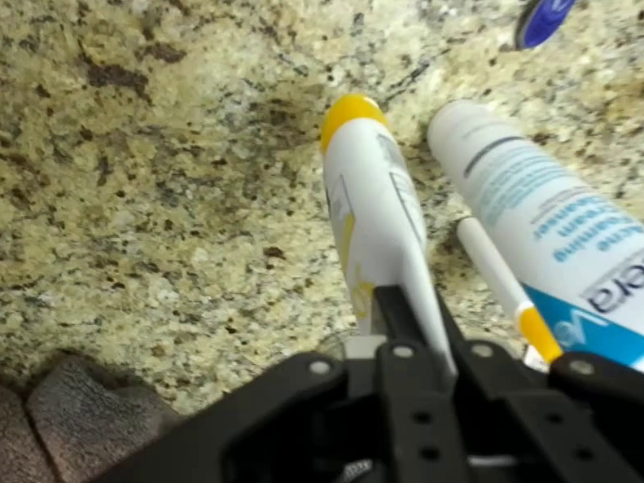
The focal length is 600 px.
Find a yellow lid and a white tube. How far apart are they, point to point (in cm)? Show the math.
Yellow lid: at (355, 107), depth ≈ 23.5 cm
White tube: at (637, 305), depth ≈ 19.1 cm
Offset in the image plane ≈ 11.4 cm
Depth offset = 23.5 − 19.1 = 4.4 cm
Straight-line distance = √(offset in the image plane² + depth offset²) = √(11.4² + 4.4²) = 12.2 cm
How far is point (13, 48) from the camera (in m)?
0.266
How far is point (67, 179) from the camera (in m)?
0.307
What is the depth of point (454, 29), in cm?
29.7
